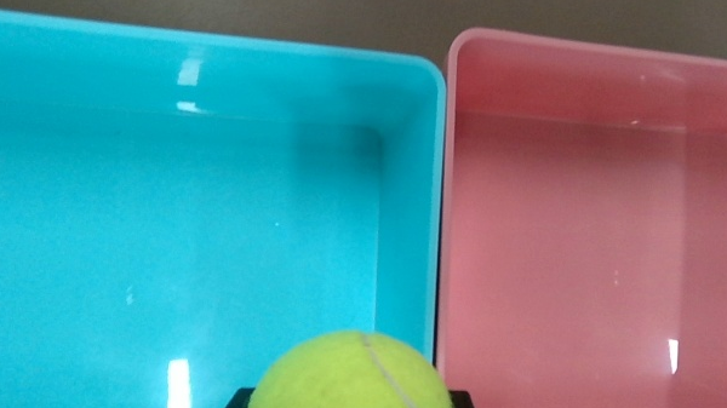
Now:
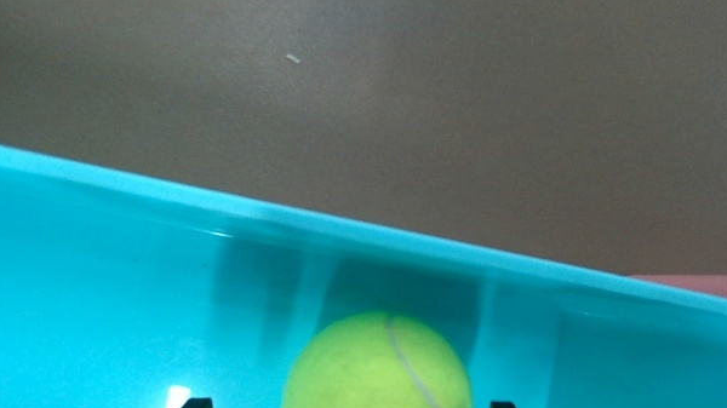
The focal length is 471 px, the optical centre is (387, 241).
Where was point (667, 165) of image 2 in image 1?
[438, 23]
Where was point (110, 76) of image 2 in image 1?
[25, 8]
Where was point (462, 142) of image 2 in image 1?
[286, 25]
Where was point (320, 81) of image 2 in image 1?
out of view
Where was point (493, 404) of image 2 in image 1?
on the gripper
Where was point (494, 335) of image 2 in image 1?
[332, 155]
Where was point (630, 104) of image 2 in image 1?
out of view
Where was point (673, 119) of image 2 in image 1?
out of view
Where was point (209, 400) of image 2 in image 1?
on the gripper
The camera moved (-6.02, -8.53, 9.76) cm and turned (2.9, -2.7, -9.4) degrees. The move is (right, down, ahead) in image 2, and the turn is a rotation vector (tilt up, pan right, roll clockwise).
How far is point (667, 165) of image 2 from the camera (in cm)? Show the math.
In image 1: (438, 23)
Lens distortion: small
Corrected for the turn = (438, 23) rotated by (-2.9, 2.7, 9.4) degrees = (492, 62)
Disparity in x = 492 - 667 = -175 px
Pixels from centre = 492 - 387 = 105 px
Depth = (focal length · move right - pixels from centre · move ahead) / disparity = (471 · (-6.02) - 105 · 9.76) / (-175) = (-2835.42 - 1024.8) / (-175) = -3860.22 / (-175) = 22.1 cm
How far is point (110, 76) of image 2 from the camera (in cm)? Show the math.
In image 1: (25, 8)
Lens distortion: small
Corrected for the turn = (25, 8) rotated by (-2.9, 2.7, 9.4) degrees = (106, -7)
Disparity in y = -7 - 76 = -83 px
Pixels from centre = -7 - 241 = -248 px
Depth = (focal length · move down - pixels from centre · move ahead) / disparity = (471 · (-8.53) - (-248) · 9.76) / (-83) = (-4017.63 - (-2420.48)) / (-83) = -1597.15 / (-83) = 19.2 cm
